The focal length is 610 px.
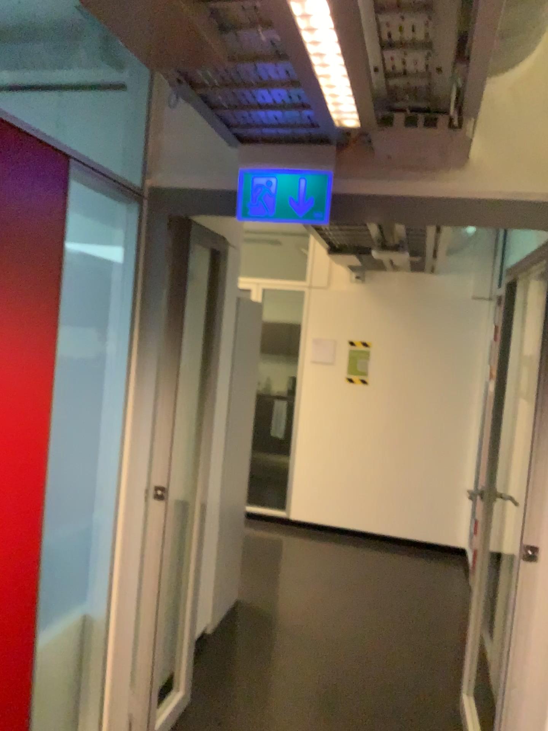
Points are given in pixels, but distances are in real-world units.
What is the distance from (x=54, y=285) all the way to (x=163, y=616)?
1.53 m

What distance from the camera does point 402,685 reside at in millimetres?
3027

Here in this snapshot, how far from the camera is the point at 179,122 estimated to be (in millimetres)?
2152

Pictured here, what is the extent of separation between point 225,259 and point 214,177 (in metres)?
0.99

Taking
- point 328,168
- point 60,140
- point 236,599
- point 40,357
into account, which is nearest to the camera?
point 40,357

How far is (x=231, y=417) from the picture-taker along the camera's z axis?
3.56 m

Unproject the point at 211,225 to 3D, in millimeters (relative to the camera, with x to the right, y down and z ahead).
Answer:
(-292, -624, 2904)

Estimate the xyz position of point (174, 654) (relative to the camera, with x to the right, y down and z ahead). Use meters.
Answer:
(-0.43, 1.28, 2.65)

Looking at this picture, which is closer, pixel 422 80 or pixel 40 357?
pixel 422 80

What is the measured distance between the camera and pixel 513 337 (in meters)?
2.75

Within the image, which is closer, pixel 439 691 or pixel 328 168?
pixel 328 168

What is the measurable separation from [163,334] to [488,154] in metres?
1.30

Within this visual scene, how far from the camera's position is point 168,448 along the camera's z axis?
2525 mm

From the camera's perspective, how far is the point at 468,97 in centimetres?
148

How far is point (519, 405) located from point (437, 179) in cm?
120

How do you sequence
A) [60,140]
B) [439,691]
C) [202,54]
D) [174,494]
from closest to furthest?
1. [202,54]
2. [60,140]
3. [174,494]
4. [439,691]

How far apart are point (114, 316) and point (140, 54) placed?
43.3 inches

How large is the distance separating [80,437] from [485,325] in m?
3.55

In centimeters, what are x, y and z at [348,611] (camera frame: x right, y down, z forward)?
(47, 158, 383)

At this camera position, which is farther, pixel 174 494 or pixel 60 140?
pixel 174 494

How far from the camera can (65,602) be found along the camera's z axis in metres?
2.10

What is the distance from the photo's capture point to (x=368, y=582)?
14.2ft

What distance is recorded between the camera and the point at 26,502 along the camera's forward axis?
5.40 feet
